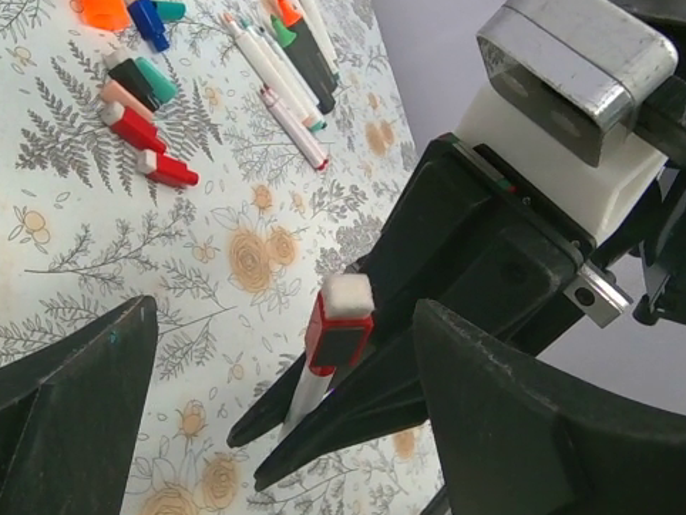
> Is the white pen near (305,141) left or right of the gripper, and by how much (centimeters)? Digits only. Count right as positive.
1.3
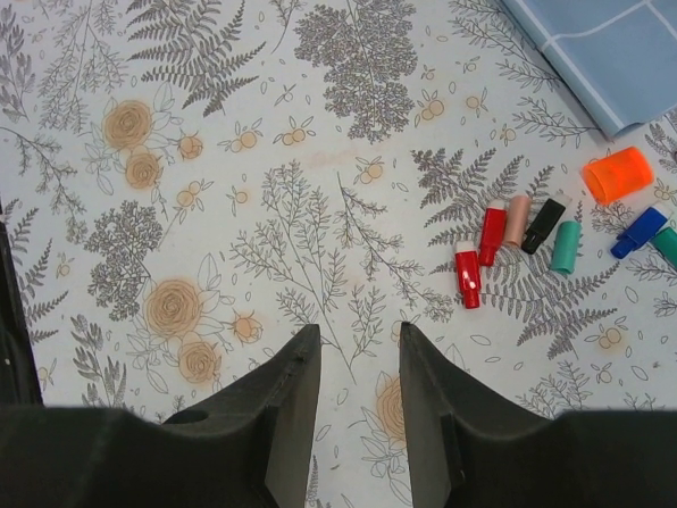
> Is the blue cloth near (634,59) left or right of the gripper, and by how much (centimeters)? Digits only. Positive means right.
17.4
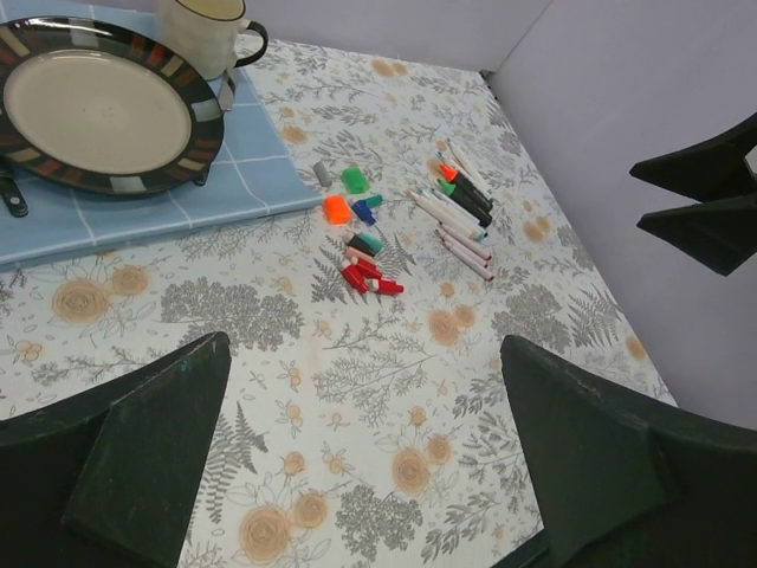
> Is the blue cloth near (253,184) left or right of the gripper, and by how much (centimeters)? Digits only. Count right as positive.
-12.8
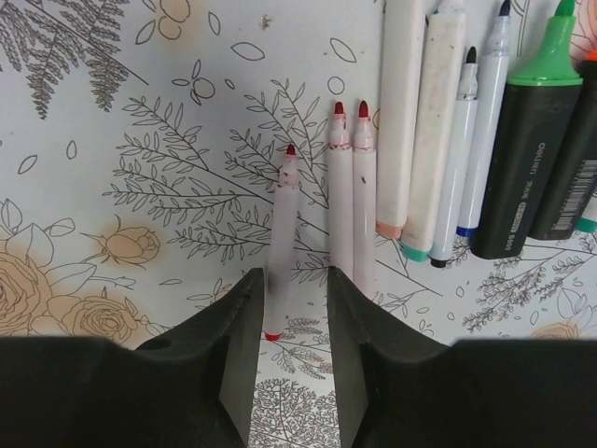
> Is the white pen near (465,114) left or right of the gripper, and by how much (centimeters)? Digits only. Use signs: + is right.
6.1
